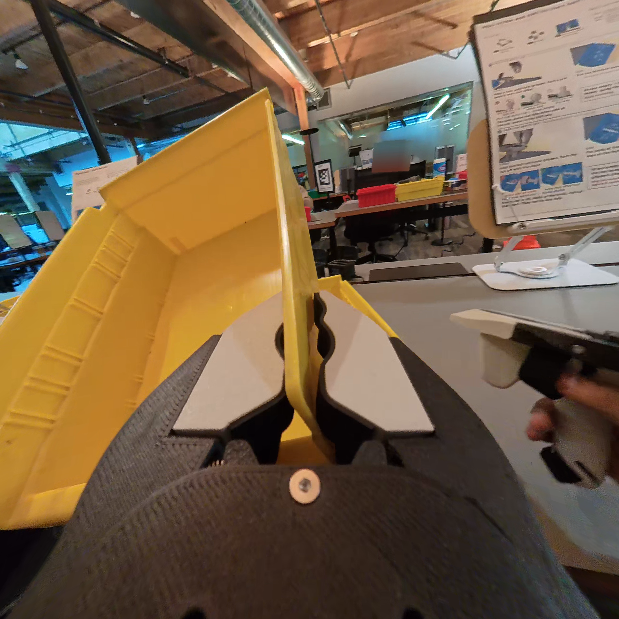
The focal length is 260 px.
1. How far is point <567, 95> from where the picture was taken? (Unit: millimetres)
473 millimetres
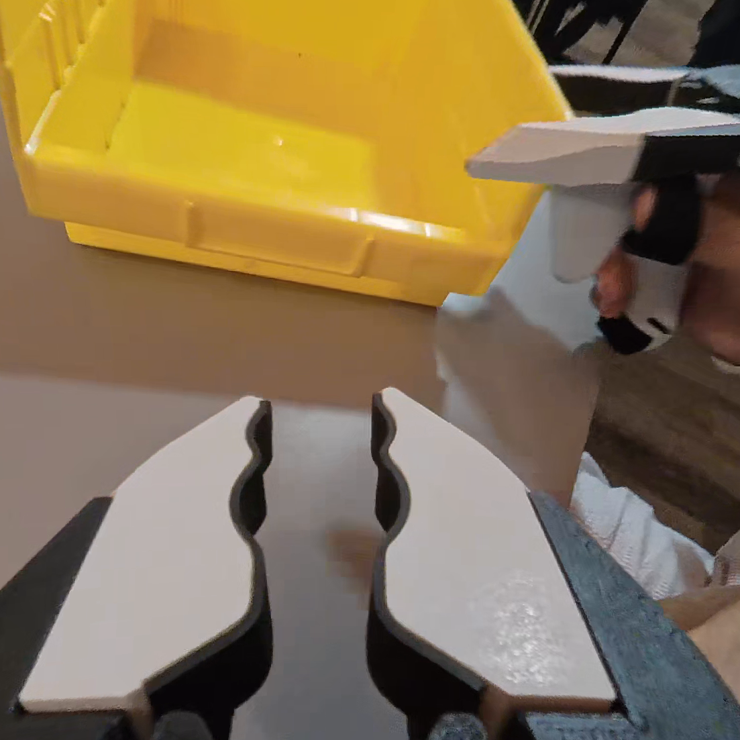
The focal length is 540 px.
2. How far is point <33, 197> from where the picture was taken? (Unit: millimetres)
214 millimetres
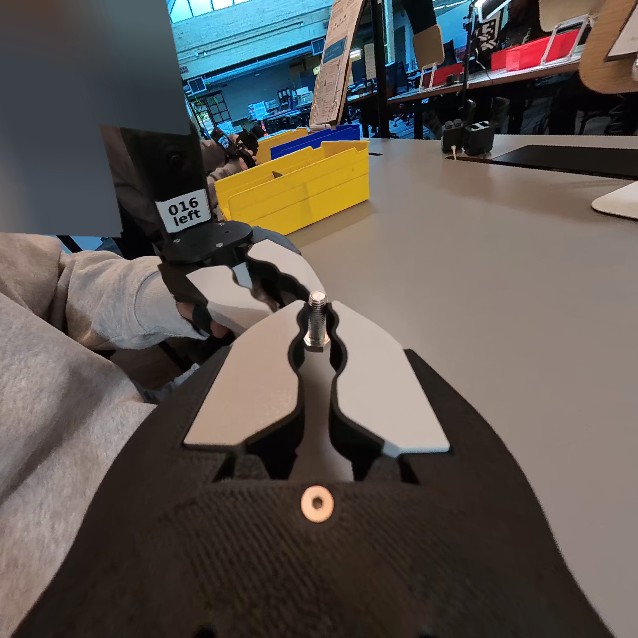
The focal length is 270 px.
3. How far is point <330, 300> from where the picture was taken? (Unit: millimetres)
328 millimetres
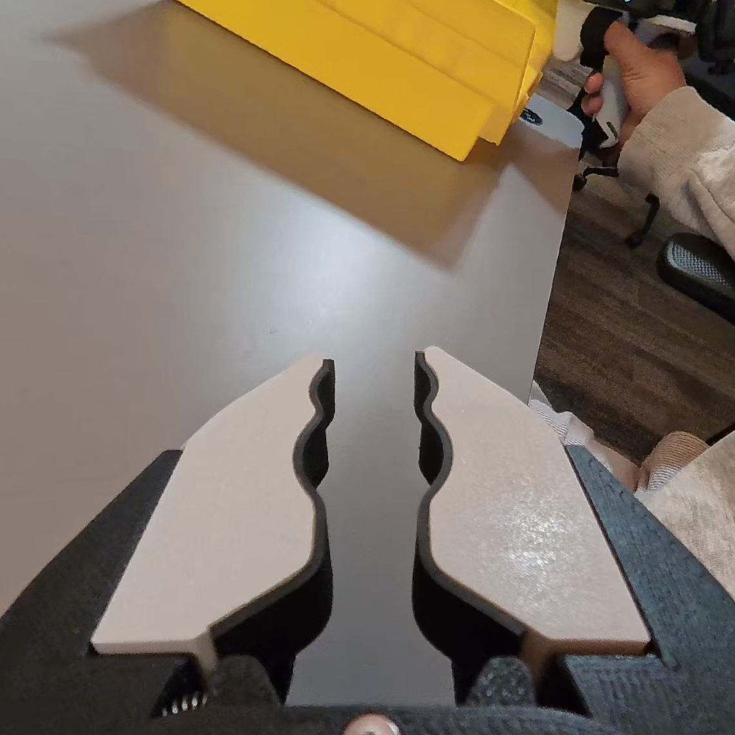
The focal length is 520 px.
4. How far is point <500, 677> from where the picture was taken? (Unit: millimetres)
56 millimetres
